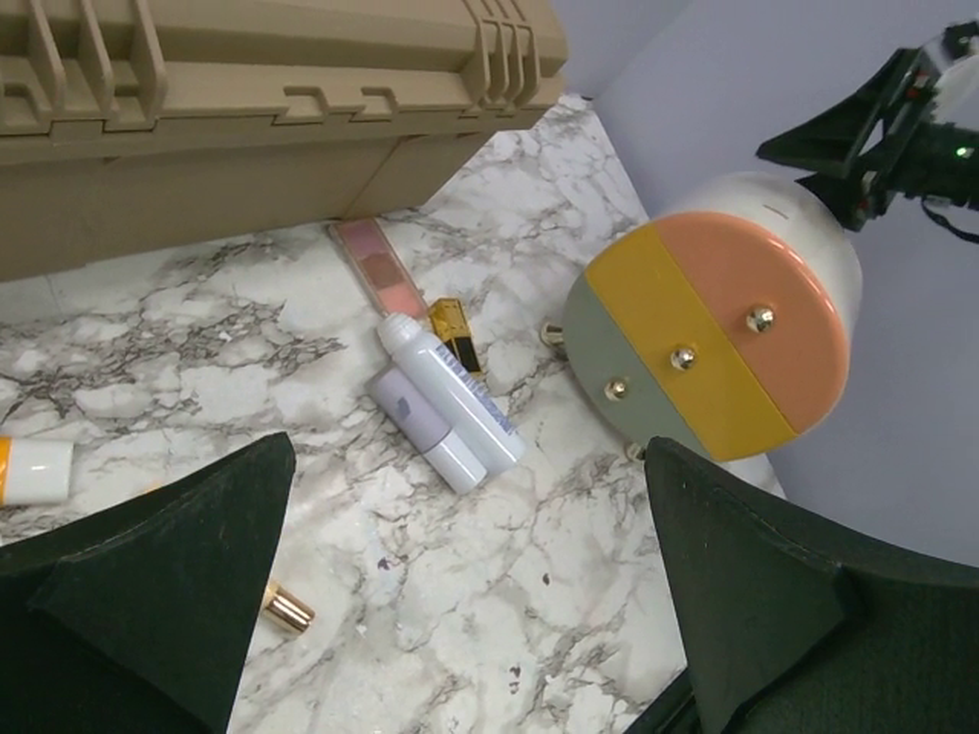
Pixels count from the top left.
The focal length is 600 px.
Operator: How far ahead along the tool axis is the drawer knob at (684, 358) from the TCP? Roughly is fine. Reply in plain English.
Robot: Moving straight along its axis, the tool tip reaches the level of the drawer knob at (684, 358) after 26 cm.
